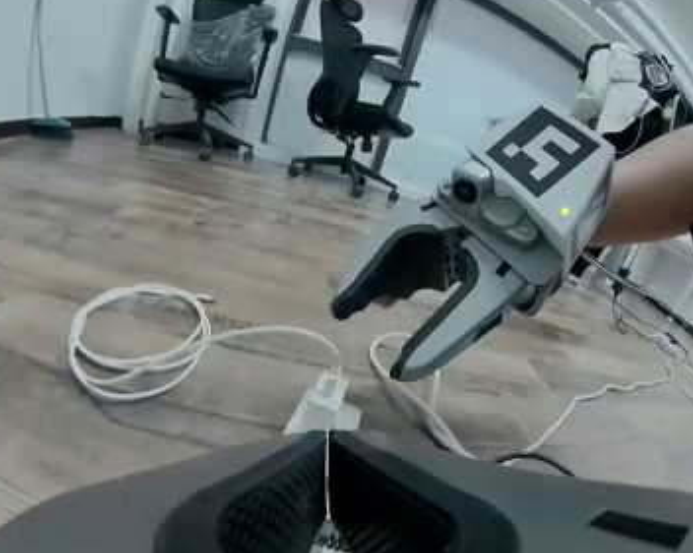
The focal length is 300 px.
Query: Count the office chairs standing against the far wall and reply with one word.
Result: Two
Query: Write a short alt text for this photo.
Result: A gripper with a black-and-white square marker is held over white cables on a wood-look floor.
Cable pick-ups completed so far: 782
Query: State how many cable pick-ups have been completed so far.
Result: So far, 782 cable pick-ups have been completed.
Query: Camera-wise, the spot at pixel (284, 250) or the loose white coil @ (140, 345), which is closer?
Result: loose white coil @ (140, 345)
Query: Which is closer to the camera if you compare the spot at pixel (566, 103) and the spot at pixel (107, 457)?
Result: spot at pixel (107, 457)
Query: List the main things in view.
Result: Office chairs, grippers, white cables, wooden floor, arm
